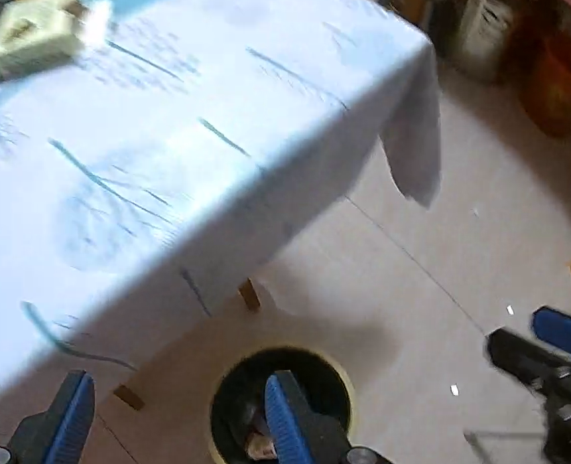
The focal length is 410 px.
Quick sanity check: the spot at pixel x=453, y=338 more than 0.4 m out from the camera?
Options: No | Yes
Yes
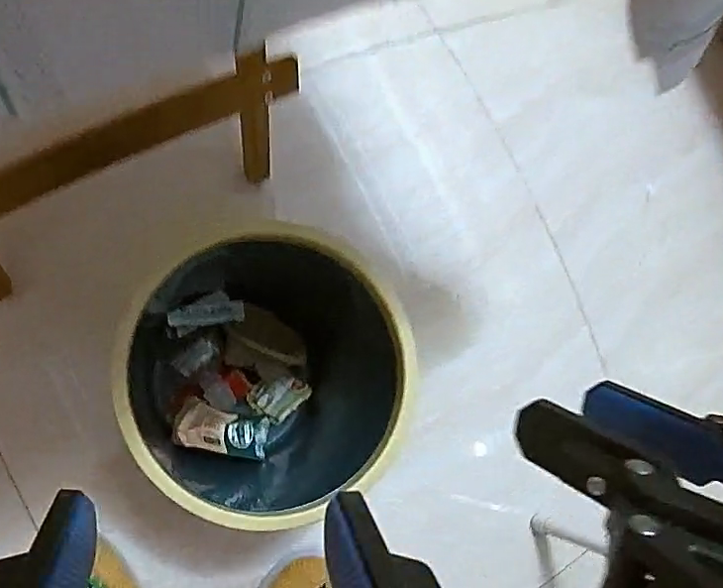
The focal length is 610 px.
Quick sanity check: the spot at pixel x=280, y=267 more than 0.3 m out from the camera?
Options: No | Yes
Yes
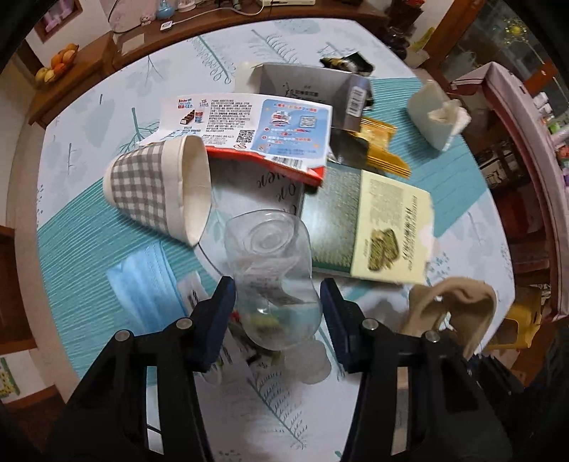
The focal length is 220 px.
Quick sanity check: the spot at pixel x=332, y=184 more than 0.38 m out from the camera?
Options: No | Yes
No
